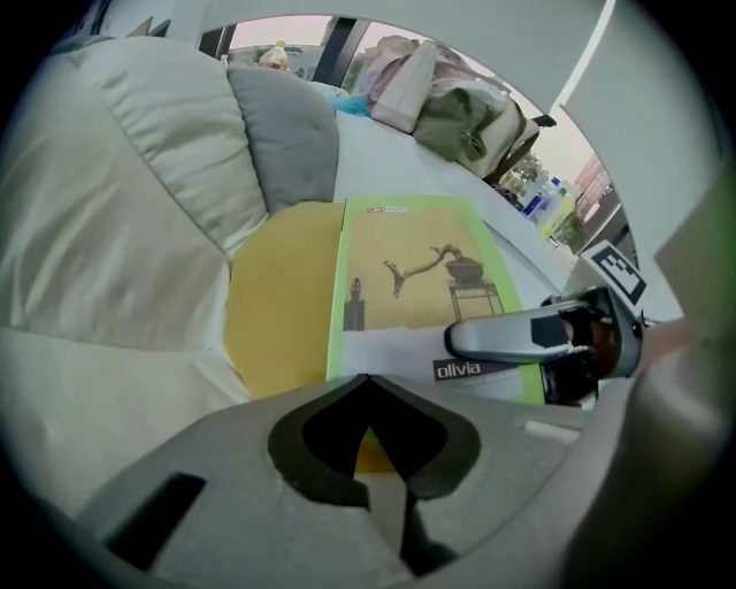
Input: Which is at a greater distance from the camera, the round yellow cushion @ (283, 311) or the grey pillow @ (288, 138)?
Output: It would be the grey pillow.
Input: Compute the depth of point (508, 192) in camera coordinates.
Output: I'd say 54.0 cm.
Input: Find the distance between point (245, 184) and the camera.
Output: That's 18.8 cm.
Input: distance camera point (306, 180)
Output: Maybe 26.4 cm.
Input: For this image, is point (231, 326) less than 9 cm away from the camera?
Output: Nope.
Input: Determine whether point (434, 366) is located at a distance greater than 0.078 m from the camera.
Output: Yep.
